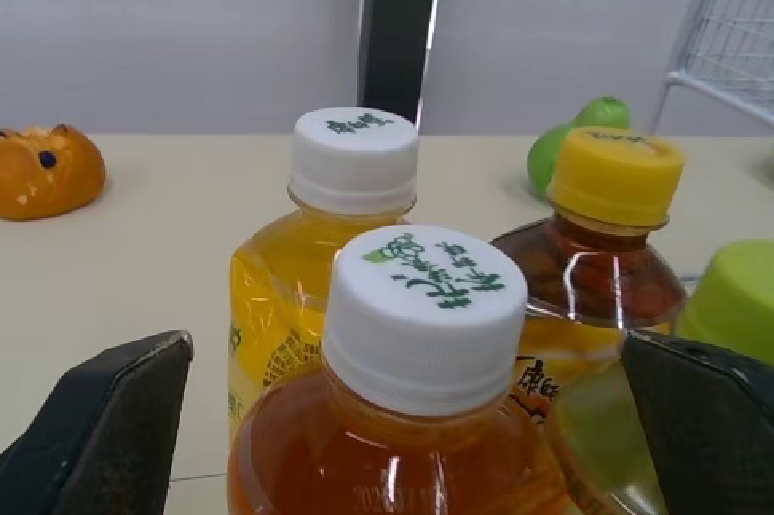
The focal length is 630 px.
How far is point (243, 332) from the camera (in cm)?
16.4
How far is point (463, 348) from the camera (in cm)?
8.4
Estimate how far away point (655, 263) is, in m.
0.16
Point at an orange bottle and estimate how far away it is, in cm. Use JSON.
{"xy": [396, 504], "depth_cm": 9.4}
